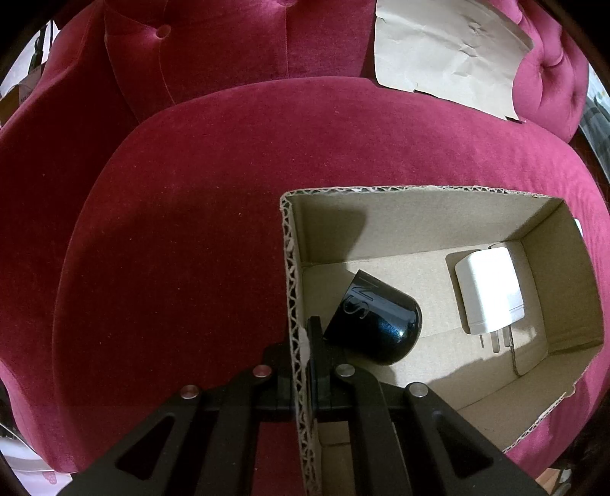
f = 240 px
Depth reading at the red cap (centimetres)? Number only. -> no red cap in view
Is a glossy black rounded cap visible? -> yes
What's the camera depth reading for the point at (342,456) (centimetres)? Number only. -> 10.1
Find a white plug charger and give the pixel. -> (490,293)
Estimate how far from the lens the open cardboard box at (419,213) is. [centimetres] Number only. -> 9.8
